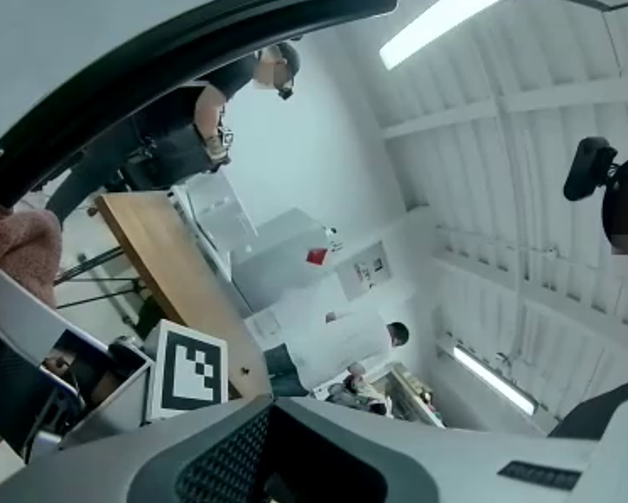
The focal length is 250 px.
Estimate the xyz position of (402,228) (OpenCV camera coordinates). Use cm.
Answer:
(99.0, -25.7, 284.0)

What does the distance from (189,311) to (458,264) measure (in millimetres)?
2755

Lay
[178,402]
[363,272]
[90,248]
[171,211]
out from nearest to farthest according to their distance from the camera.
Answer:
[178,402] → [171,211] → [90,248] → [363,272]

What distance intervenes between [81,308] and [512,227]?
305.8 cm

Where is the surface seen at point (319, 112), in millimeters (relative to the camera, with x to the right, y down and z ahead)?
(88, -1419, 2462)

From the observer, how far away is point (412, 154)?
8.837 ft

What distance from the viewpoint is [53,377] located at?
0.094 meters

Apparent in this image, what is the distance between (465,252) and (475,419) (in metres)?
2.379

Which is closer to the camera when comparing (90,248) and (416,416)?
(90,248)

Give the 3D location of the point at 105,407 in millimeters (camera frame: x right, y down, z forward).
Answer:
(-115, 89, 101)

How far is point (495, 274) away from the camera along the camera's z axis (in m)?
2.232

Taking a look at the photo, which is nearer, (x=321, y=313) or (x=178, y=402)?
(x=178, y=402)

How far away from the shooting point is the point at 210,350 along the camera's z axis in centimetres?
18.6

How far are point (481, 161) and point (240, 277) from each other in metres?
2.199

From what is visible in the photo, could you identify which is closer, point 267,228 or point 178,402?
point 178,402

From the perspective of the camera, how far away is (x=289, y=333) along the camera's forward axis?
265.2 centimetres

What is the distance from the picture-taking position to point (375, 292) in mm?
2934

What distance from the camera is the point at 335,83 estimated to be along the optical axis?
95.67 inches

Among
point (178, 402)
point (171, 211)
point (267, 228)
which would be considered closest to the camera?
point (178, 402)

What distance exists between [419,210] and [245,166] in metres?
1.943

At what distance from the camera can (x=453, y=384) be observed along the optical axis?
3.268 m

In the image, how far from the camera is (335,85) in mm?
2434

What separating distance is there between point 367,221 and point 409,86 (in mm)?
1450
